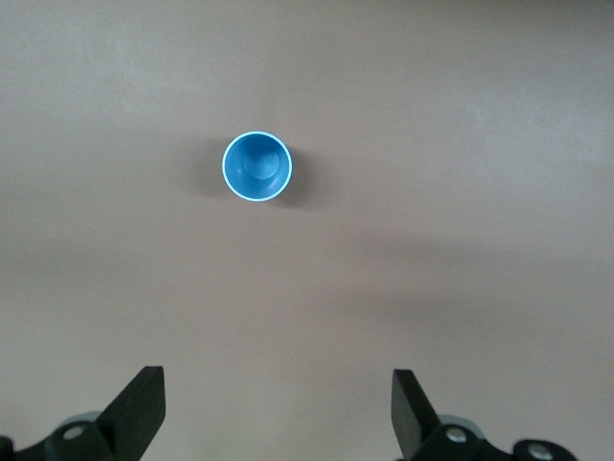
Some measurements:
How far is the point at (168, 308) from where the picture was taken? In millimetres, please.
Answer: 583
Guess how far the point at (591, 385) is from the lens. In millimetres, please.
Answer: 627
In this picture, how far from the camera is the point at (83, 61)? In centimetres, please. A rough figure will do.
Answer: 50
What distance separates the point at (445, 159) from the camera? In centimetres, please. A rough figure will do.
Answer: 55
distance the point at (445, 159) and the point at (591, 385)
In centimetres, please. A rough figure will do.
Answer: 45
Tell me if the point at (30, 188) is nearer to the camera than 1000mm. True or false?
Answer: True.
